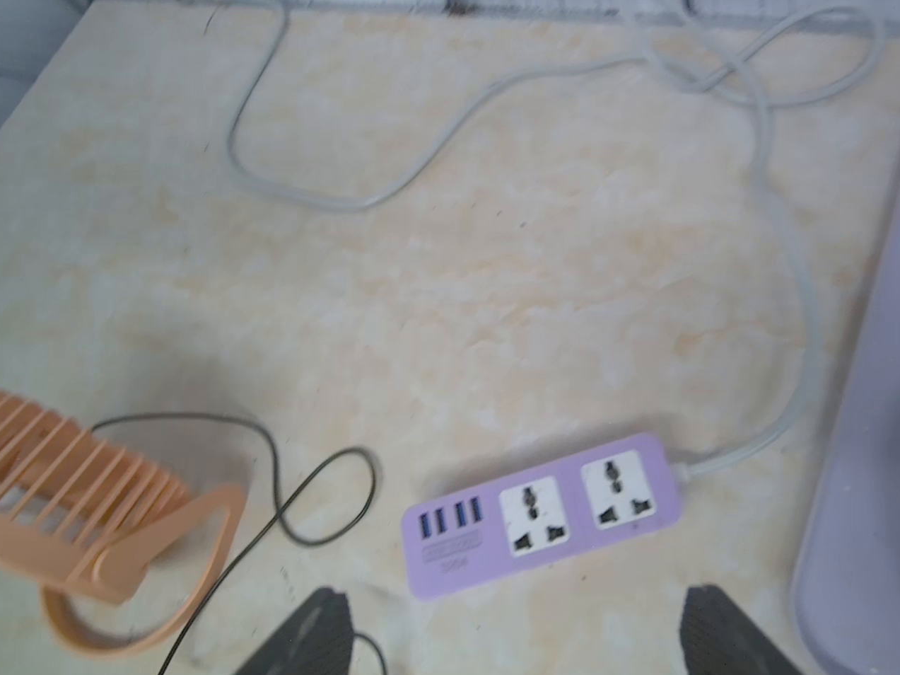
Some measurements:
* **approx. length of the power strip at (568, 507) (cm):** 15
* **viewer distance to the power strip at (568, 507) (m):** 0.26
